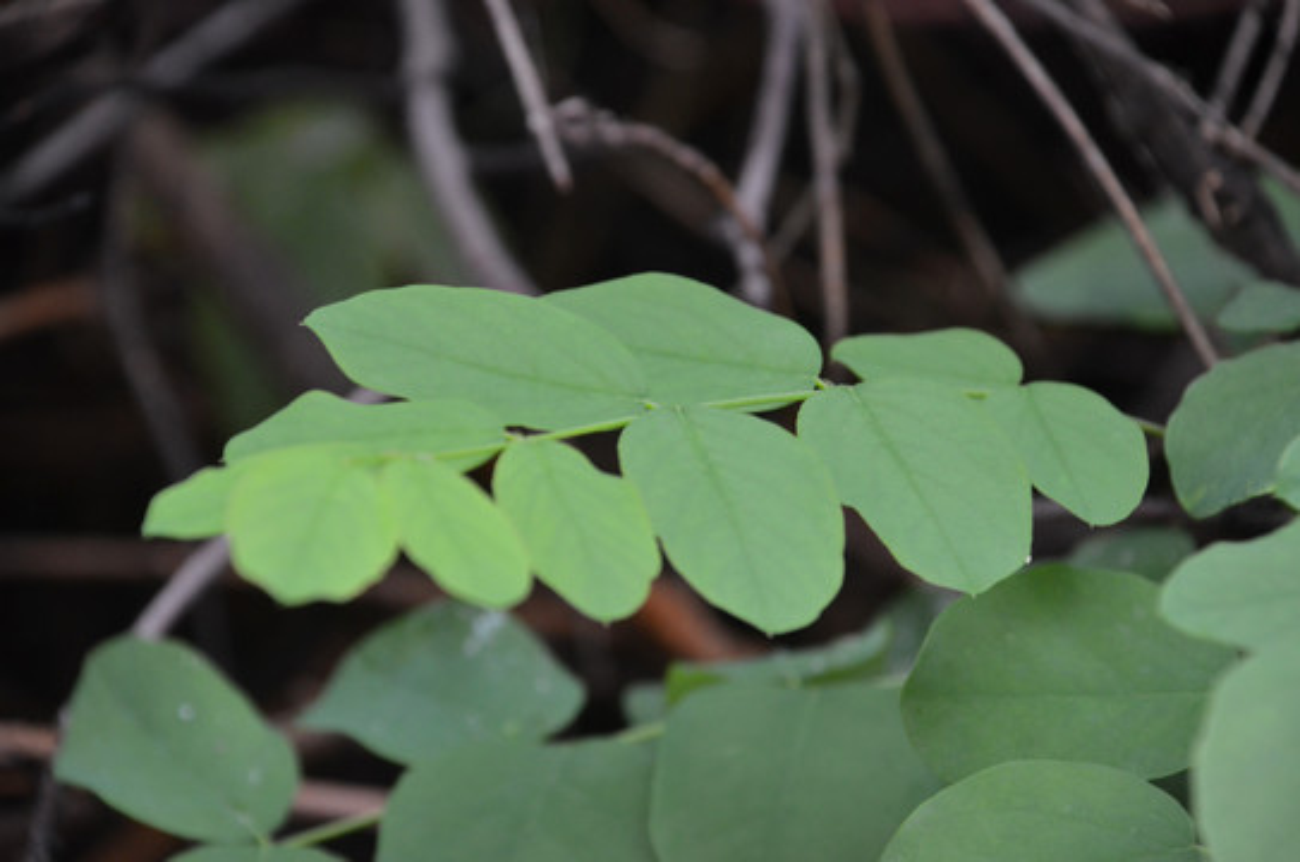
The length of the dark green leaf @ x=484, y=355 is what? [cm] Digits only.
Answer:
4.2
